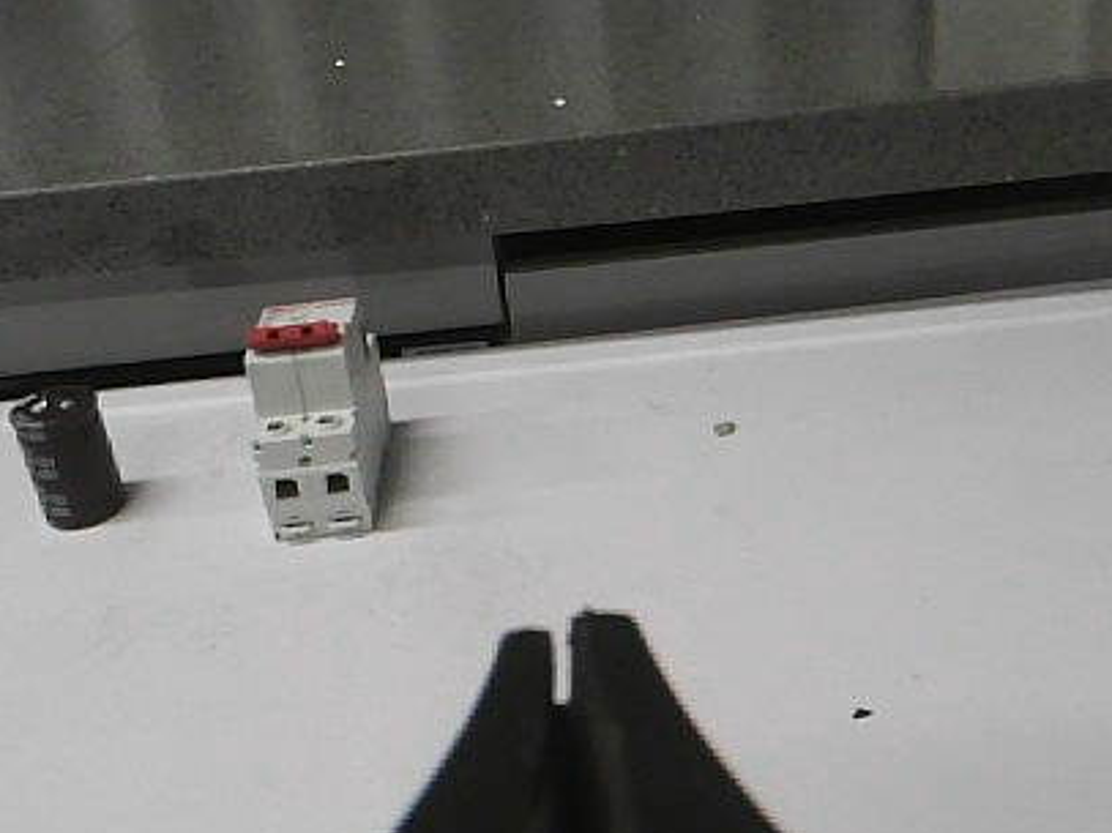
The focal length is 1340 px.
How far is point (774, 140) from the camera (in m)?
0.539
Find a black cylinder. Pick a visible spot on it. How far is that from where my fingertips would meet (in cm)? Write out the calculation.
Where the fingertips would meet: pixel (591, 727), depth ~ 11.7 cm
Black cylinder: pixel (58, 424), depth ~ 48.1 cm
Forward = object depth - fingertip depth = 48.1 - 11.7 = 36.4 cm
Right of the fingertips ~ -18.0 cm
Down from the fingertips ~ -0.8 cm
Straight-line distance = sqrt(forward**2 + right**2 + down**2) = sqrt(36.4**2 + (-18.0)**2 + (-0.8)**2) = 40.6 cm
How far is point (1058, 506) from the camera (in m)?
0.445
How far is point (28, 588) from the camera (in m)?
0.469
